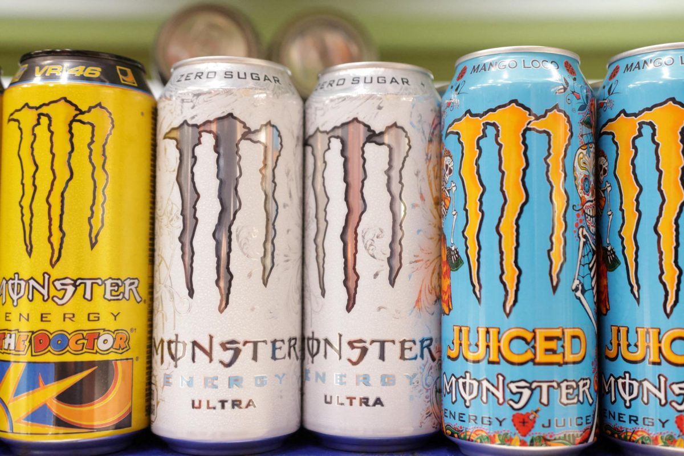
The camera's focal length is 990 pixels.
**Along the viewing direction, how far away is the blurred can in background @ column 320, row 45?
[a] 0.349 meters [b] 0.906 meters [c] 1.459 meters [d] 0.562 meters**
d

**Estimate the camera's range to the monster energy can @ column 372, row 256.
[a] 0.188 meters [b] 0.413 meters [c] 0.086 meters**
b

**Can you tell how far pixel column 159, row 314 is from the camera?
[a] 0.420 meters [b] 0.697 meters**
a

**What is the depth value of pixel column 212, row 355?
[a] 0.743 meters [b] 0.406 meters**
b

